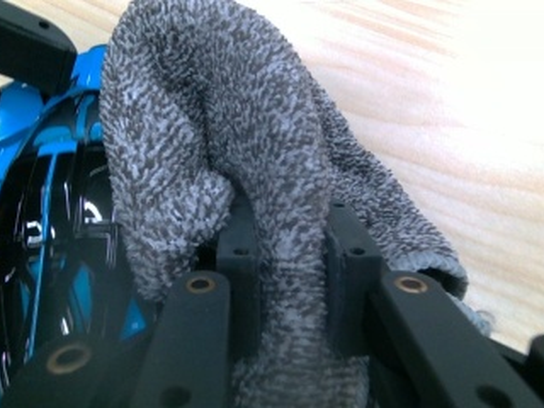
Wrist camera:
straight-line distance the spot at 182,55 to the car at 38,237	2.3 inches
camera depth of the car at 38,237	3.6 inches
direct distance the spot at 502,28–the spot at 510,79	1.1 inches
front-most of the spot at 182,55, the spot at 527,320	the spot at 182,55
the spot at 510,79 distance from lens	6.0 inches
sensor-to-spot at 502,28 distance	6.5 inches
spatial distance the spot at 408,106 to the spot at 223,46	3.7 inches
depth of the spot at 223,46	3.2 inches
